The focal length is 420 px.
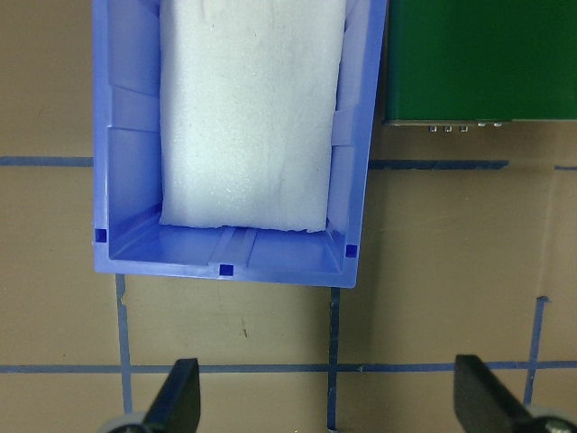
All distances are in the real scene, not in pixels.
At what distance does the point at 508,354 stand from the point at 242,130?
40.3 cm

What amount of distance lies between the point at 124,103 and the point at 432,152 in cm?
30.5

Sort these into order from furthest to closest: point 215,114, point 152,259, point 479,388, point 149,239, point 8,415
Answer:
point 8,415, point 215,114, point 149,239, point 152,259, point 479,388

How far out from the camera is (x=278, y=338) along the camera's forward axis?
1.573 ft

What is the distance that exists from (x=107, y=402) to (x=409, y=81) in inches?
18.76

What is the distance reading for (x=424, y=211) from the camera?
1.503 ft

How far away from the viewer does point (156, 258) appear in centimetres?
32.6

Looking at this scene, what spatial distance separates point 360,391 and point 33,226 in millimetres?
410

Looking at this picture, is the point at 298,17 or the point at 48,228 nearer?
the point at 298,17

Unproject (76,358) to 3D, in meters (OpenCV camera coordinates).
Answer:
(-0.244, 0.160, 0.475)

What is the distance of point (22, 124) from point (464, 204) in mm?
472

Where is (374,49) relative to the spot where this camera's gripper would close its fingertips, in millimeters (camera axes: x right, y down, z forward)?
(47, -178, 138)

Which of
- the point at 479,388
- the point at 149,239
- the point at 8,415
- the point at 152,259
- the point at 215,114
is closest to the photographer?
the point at 479,388

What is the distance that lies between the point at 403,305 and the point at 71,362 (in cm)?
38.4

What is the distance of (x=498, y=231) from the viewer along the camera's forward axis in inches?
18.34

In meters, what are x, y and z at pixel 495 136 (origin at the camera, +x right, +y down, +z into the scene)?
(0.218, -0.087, 0.445)

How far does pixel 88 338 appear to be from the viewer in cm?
47.1

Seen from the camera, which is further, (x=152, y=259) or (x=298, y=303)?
(x=298, y=303)

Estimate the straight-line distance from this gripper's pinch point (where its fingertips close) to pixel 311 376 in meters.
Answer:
0.354

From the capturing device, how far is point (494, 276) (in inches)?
18.74

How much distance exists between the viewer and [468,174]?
1.484 feet

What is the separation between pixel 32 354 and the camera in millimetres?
472

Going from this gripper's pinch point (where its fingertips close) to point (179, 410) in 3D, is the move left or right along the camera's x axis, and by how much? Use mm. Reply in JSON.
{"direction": "left", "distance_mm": 45}

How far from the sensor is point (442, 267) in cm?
47.1

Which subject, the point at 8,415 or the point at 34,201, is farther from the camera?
the point at 8,415

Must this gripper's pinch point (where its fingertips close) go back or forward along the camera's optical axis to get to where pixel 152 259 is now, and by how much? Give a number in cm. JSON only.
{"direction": "forward", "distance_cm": 16.3}

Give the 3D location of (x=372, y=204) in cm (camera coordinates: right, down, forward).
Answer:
(8.9, -1.5, 45.4)
